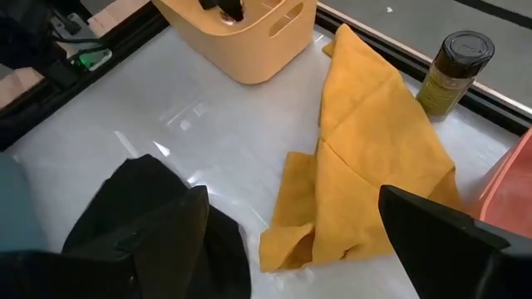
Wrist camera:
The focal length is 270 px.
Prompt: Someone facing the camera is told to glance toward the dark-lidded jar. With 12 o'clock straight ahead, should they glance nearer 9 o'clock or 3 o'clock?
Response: 9 o'clock

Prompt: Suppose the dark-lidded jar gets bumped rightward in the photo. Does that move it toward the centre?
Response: no

